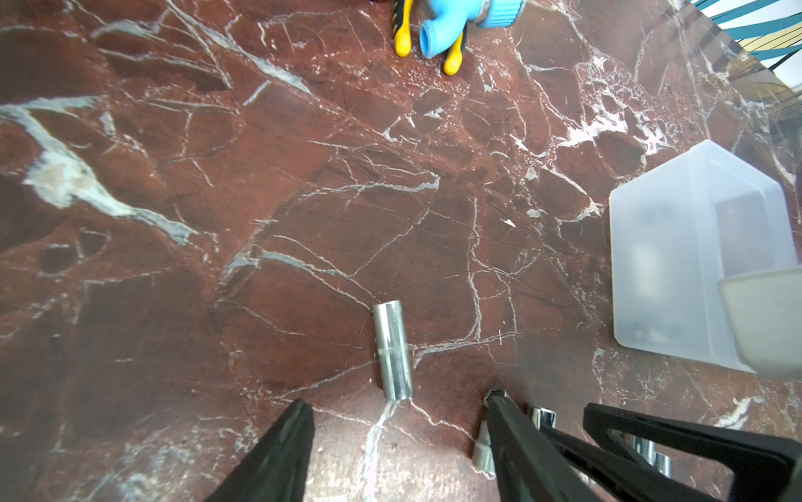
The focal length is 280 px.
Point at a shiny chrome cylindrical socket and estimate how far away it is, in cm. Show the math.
Location: (388, 316)
Endpoints: (377, 353), (408, 348)
Apparent size = sqrt((408 - 377)^2 + (353 - 348)^2) = 31 px
Real size ≈ 1.7 cm
Depth = focal length * real size / apparent size = 280 * 1.7 / 31 = 15.4 cm
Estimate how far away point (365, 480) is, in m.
0.147
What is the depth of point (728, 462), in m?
0.121
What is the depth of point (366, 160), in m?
0.181
